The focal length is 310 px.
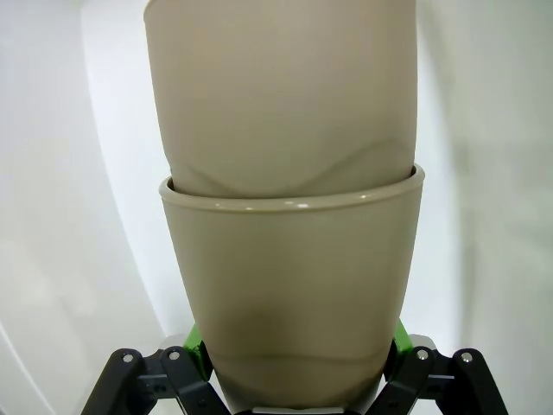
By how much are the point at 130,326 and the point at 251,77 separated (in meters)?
0.297

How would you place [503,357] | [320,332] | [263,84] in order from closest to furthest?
[263,84] < [320,332] < [503,357]

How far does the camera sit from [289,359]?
0.081 metres

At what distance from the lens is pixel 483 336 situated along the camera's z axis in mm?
274

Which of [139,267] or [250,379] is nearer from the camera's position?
[250,379]

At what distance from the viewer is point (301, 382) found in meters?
0.085

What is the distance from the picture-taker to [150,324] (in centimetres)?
28.2

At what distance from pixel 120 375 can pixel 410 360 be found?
9.2 cm

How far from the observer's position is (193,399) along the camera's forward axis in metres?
0.079

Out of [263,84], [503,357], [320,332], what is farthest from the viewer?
[503,357]

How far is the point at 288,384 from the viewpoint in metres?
0.086

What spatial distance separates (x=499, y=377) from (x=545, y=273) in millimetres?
143

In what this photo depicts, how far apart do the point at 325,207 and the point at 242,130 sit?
2.2 cm

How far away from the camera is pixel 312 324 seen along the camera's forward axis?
0.246 ft

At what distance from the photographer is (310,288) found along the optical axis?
0.229 ft

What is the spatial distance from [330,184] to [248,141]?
0.018 meters

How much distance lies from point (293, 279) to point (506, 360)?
36.7cm

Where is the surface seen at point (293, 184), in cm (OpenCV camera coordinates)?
(0.3, -0.7, 6.2)

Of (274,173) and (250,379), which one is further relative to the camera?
(250,379)

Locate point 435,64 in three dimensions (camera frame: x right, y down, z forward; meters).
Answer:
(0.136, -0.132, 0.222)

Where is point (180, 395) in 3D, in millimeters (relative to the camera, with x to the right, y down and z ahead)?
(-29, 53, 80)

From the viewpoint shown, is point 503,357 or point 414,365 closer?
point 414,365

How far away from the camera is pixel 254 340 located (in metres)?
0.079
